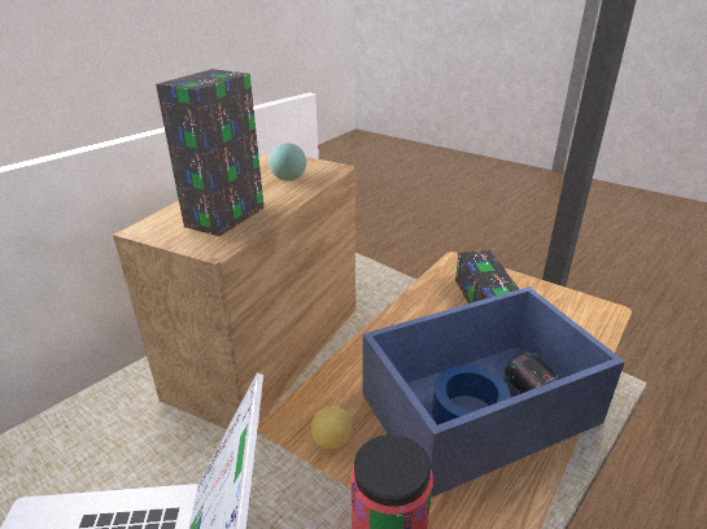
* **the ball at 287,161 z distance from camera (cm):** 77.6
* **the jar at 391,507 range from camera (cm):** 50.4
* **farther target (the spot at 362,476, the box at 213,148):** box at 213,148
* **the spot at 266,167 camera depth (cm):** 86.1
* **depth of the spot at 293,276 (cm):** 76.4
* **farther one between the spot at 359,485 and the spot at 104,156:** spot at 104,156
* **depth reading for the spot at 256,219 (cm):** 70.1
